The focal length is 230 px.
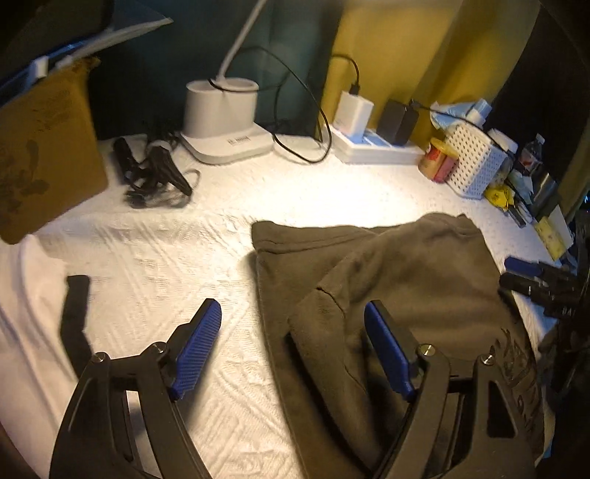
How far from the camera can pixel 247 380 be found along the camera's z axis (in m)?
0.105

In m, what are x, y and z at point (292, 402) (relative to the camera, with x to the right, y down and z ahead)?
(0.000, 0.082, 0.096)

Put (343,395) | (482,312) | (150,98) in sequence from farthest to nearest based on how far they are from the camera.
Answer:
(150,98), (482,312), (343,395)

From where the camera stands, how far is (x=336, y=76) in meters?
0.237

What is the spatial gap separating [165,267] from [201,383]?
0.078 meters

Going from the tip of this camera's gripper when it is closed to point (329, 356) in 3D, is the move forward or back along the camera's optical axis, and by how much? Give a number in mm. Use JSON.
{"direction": "back", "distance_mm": 34}

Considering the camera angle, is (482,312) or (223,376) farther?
(482,312)

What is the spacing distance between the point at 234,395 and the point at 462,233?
0.849ft

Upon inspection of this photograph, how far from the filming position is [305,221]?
19.1cm

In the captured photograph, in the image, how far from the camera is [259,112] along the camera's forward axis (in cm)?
27.5

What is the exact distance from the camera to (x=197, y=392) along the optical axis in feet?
0.307

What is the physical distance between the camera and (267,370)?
0.111 m

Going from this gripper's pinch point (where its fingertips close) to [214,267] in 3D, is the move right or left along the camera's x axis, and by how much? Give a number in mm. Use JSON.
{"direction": "left", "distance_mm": 53}

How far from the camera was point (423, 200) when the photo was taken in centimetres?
26.6

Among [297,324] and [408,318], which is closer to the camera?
[297,324]

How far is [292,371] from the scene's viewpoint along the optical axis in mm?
107

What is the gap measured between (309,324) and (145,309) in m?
0.098

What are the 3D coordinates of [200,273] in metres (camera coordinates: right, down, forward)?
(-0.061, 0.020, 0.139)

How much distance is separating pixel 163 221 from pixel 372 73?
313mm

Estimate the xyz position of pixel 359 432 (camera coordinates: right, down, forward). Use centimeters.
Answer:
(3.3, 9.3, 8.0)

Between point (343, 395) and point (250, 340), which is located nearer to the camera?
point (343, 395)

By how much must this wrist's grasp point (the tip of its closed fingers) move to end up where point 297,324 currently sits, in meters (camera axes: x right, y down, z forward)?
(0.002, 0.005, -0.023)

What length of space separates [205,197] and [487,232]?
397mm

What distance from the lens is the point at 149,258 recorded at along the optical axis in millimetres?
134

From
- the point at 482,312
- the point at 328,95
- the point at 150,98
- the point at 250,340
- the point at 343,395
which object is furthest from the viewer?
the point at 328,95

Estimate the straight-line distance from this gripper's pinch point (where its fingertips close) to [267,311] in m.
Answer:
0.016

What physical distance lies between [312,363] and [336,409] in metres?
0.028
